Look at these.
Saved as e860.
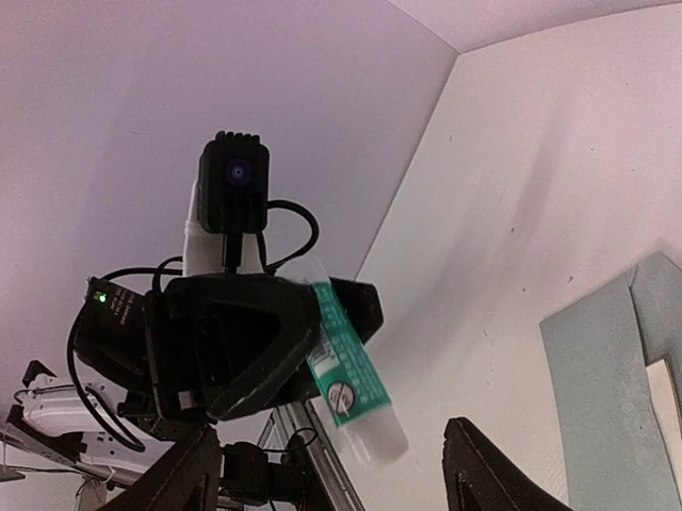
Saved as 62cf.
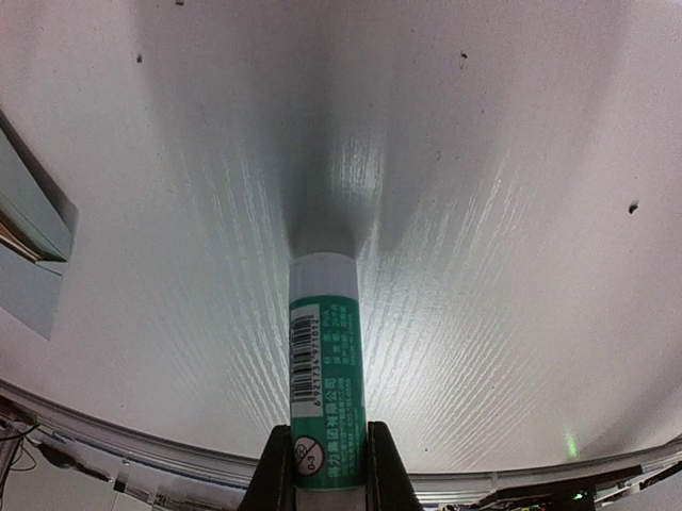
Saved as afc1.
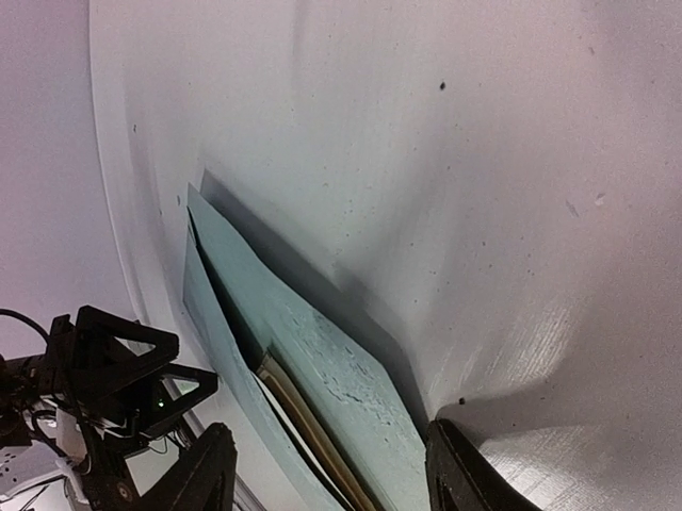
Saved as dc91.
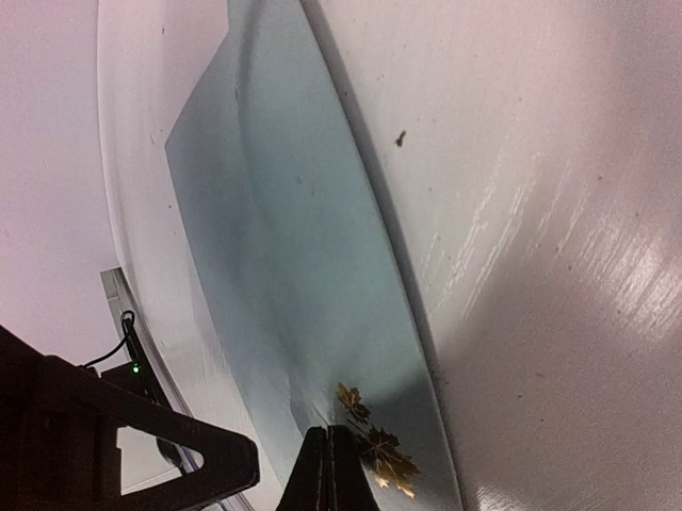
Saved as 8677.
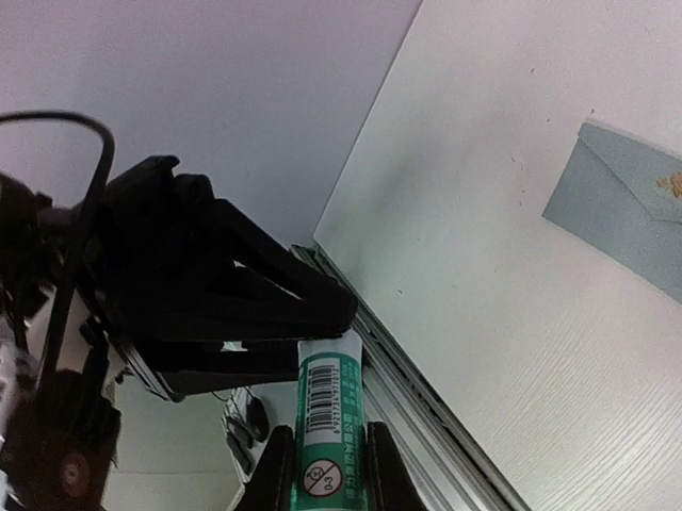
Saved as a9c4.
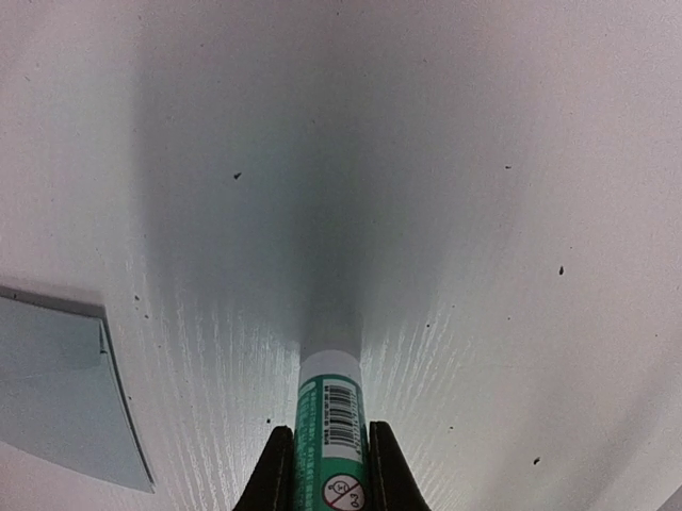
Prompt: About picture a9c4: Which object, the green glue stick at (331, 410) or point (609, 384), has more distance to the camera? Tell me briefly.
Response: point (609, 384)

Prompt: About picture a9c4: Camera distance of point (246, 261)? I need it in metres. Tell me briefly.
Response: Somewhere near 0.10 m.

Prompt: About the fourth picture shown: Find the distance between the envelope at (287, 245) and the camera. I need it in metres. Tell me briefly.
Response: About 0.09 m.

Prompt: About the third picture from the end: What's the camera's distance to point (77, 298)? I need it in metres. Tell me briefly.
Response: Somewhere near 0.50 m.

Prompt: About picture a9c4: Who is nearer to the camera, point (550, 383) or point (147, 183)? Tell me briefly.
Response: Point (147, 183), it seems.

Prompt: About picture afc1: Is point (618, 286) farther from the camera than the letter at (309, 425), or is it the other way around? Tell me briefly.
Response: The letter at (309, 425) is further away.

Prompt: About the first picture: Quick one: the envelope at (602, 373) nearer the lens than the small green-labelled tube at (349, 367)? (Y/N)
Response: N

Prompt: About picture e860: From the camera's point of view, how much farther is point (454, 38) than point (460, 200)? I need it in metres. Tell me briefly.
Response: Point (454, 38) is 0.10 m farther back.

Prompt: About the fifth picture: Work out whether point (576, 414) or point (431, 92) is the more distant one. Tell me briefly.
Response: Point (431, 92), it's more distant.

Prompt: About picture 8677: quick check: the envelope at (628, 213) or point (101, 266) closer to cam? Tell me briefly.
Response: The nearer one is point (101, 266).

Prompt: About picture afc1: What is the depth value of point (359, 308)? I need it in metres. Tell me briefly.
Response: About 0.11 m.

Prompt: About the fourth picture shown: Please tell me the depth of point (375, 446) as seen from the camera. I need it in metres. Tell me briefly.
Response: 0.08 m or so.

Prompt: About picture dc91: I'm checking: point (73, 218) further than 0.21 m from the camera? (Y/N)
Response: Y

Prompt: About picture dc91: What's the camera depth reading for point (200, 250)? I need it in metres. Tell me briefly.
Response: I'd estimate 0.15 m.

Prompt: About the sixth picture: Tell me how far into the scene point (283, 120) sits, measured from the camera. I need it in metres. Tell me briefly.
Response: Looks like 0.09 m.

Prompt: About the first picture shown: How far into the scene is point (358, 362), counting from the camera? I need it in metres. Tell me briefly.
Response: 0.11 m from the camera.

